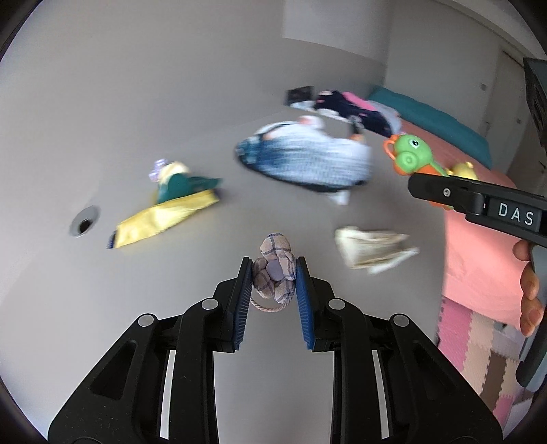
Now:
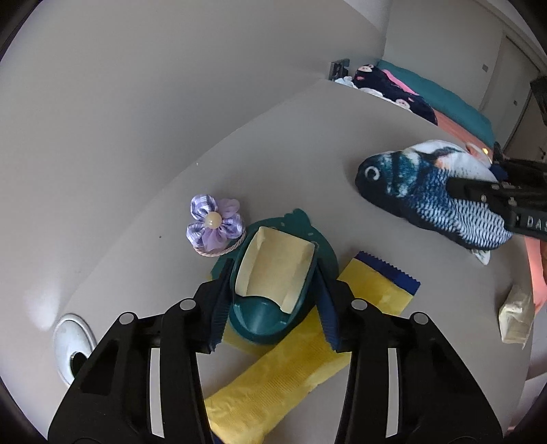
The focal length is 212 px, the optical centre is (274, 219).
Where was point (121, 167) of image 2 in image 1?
[128, 148]
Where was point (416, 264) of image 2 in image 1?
[254, 195]
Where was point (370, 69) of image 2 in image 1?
[330, 92]
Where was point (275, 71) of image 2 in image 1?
[221, 102]
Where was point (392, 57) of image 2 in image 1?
[393, 84]
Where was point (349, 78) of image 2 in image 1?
[310, 101]
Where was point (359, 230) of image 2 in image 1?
[225, 178]
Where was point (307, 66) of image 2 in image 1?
[254, 96]
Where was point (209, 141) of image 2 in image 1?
[174, 143]
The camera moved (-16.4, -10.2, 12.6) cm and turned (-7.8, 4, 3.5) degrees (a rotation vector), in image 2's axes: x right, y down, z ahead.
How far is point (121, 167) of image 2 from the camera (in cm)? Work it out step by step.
Same point in image 1: (128, 148)
Lens distortion: too large to triangulate
Estimated depth: about 12.2 cm
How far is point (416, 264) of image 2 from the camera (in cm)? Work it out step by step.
Same point in image 1: (254, 195)
Lens distortion: too large to triangulate
Estimated depth: about 14.2 cm
